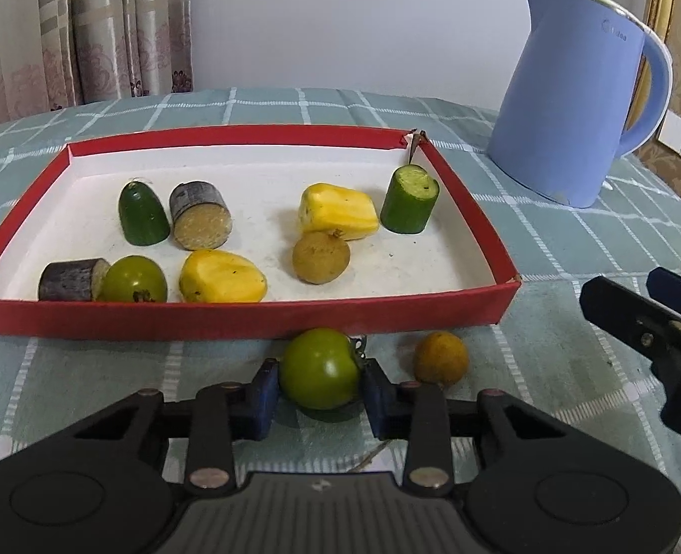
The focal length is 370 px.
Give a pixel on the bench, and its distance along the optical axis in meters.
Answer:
[48,386], 0.140 meters

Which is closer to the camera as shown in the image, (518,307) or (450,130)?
(518,307)

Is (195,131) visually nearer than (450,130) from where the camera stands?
Yes

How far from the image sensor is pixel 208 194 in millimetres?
205

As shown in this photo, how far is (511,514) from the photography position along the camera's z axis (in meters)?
0.050

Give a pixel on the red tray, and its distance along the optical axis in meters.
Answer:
(244,318), 0.160 meters

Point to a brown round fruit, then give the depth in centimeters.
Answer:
(321, 256), 19.7 centimeters

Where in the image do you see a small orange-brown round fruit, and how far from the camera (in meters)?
(440, 358), 0.166 meters

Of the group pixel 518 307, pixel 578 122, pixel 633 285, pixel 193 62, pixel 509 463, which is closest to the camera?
pixel 509 463

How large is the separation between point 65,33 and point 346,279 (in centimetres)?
80.5

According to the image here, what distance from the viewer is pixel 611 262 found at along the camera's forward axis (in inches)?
11.23

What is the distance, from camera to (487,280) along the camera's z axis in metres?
0.212

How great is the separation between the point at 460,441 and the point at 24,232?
298mm

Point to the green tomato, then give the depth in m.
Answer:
(320, 368), 0.130 m

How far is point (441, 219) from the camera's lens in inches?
10.52

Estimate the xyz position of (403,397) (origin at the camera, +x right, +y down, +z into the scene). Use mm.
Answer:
(18, 34, 100)

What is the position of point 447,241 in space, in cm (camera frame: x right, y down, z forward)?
(7.5, -2.4, 25.4)

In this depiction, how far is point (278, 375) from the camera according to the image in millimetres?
137

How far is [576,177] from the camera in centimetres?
33.0

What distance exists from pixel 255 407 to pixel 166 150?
26.4 centimetres

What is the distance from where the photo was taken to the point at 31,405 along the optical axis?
0.426 feet

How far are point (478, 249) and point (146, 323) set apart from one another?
0.193 meters
